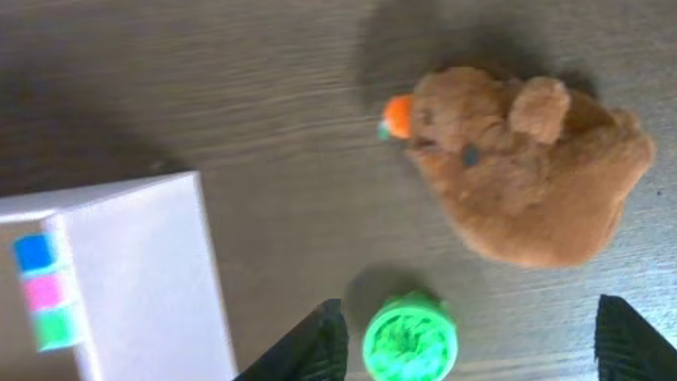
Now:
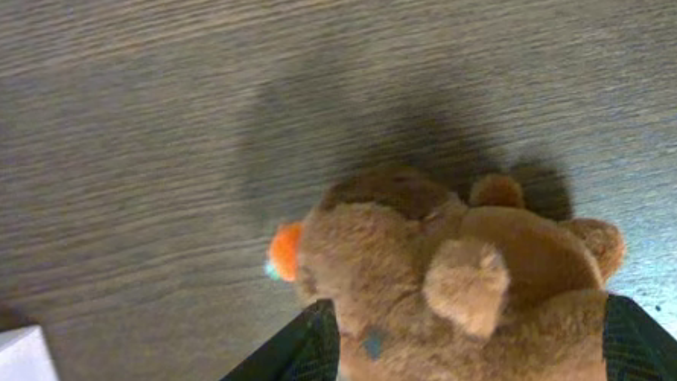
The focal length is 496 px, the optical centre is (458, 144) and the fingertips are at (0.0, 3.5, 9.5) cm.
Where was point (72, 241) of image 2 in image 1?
[226, 109]
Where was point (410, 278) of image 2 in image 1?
[498, 113]
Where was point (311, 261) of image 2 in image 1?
[429, 102]
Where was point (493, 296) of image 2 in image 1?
[560, 110]
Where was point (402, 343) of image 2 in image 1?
[491, 155]
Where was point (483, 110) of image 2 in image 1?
[540, 32]
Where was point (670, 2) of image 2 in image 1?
out of view
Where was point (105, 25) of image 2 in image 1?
out of view
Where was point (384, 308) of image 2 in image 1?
[479, 132]
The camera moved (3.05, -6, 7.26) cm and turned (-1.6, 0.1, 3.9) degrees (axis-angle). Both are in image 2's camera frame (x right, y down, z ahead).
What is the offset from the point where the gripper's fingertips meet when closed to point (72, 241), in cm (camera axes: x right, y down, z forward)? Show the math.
In image 1: (226, 109)
Lens distortion: small
With the camera's turn undone = (226, 109) rotated by (1.6, -0.1, -3.9) degrees = (222, 111)
Disparity in x = 222 - 72 = 150 px
Pixels from centre = 222 - 458 = -236 px
Depth = (focal length × move right - pixels from centre × move ahead) / disparity = (496 × 3.05 - (-236) × 7.26) / 150 = (1512.8 - (-1713.36)) / 150 = 3226.16 / 150 = 21.5 cm
Right of the camera ≈ -17.0 cm
Down from the camera ≈ 4.3 cm
From the fingertips = (right, down, depth) - fingertips = (-17.0, 4.3, 21.5) - (0.0, 3.5, 9.5) = (-17.0, 0.8, 12.0) cm
Between the fingers? no
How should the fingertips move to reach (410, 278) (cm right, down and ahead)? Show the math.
In image 1: (498, 113)
Lens distortion: small
With the camera's turn undone = (498, 113) rotated by (1.6, -0.1, -3.9) degrees = (495, 96)
Disparity in y = 96 - 278 = -182 px
Pixels from centre = 96 - 144 = -48 px
Depth = (focal length × move down - pixels from centre × move ahead) / disparity = (496 × (-6) - (-48) × 7.26) / (-182) = (-2976 - (-348.48)) / (-182) = -2627.52 / (-182) = 14.4 cm
Right of the camera = (x - centre x) × depth / focal length = (410 - 458) × 14.4 / 496 = -1.4 cm
Down from the camera = (y - centre y) × depth / focal length = (278 - 144) × 14.4 / 496 = 3.9 cm
From the fingertips = (right, down, depth) - fingertips = (-1.4, 3.9, 14.4) - (0.0, 3.5, 9.5) = (-1.4, 0.4, 4.9) cm
Between the fingers? no
